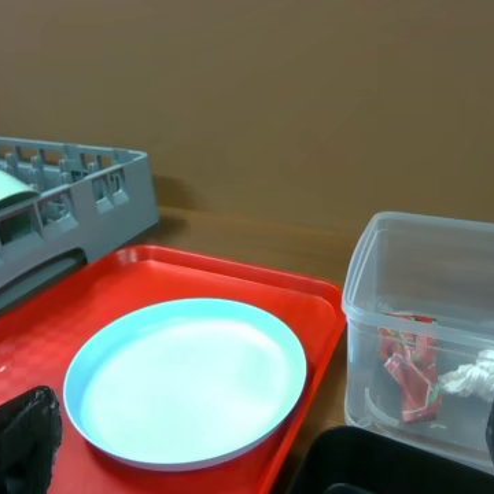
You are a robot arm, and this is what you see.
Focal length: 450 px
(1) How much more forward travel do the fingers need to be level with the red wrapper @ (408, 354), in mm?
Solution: approx. 151 millimetres
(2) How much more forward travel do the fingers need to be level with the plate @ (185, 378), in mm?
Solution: approx. 211 millimetres
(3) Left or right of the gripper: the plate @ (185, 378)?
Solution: left
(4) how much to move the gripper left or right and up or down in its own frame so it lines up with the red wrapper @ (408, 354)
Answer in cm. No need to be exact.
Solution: right: 8 centimetres, down: 10 centimetres
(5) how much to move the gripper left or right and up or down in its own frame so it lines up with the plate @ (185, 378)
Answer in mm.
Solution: left: 73 millimetres, down: 176 millimetres
